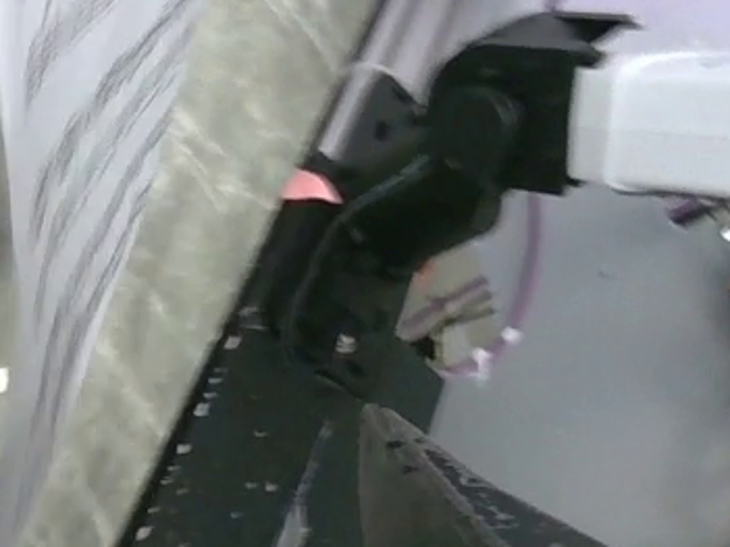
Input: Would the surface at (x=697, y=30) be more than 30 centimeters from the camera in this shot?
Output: Yes
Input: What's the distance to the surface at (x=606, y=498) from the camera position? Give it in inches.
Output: Maybe 22.4 inches.
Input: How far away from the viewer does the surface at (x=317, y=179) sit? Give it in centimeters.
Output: It's roughly 47.9 centimeters from the lens.
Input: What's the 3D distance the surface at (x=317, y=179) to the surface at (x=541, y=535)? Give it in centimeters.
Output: About 39.5 centimeters apart.
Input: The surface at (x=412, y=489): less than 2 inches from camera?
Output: No
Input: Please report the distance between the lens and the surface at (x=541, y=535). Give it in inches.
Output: Estimated at 3.7 inches.
